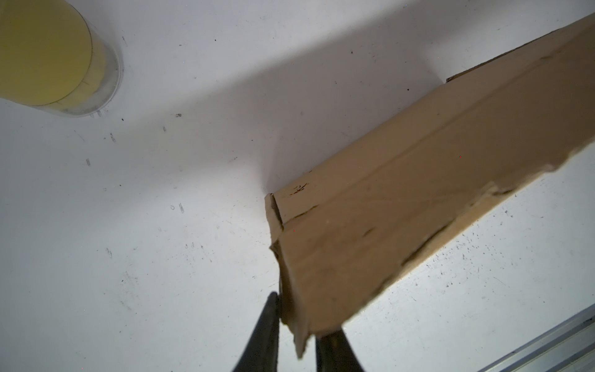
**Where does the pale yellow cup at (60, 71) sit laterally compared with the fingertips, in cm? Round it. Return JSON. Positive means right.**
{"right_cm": -22}

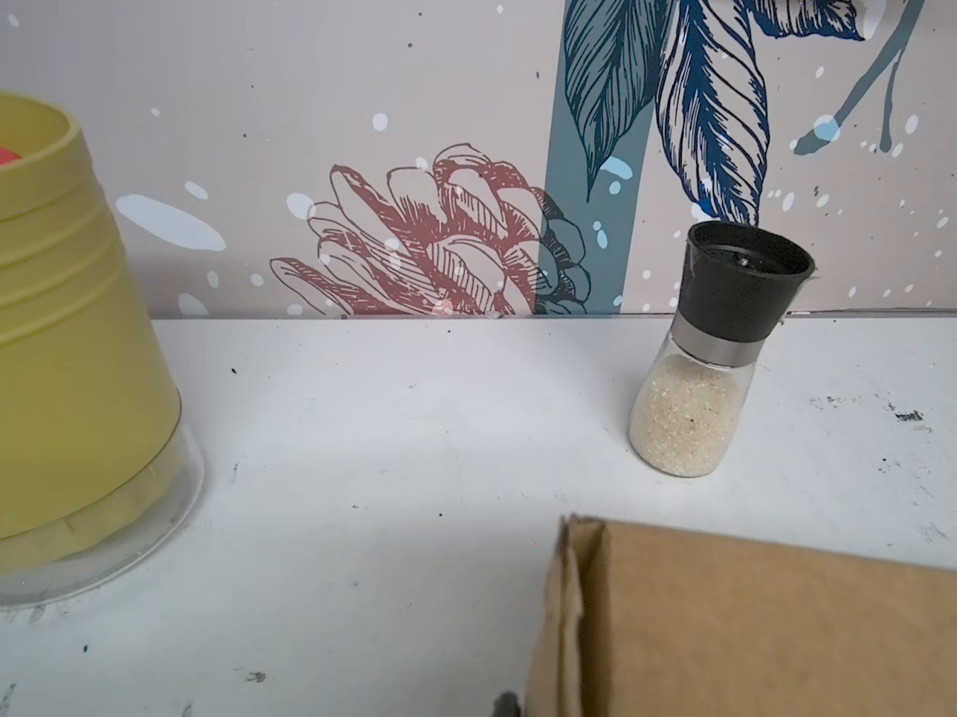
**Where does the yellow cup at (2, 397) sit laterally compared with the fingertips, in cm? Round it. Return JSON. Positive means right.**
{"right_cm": -17}

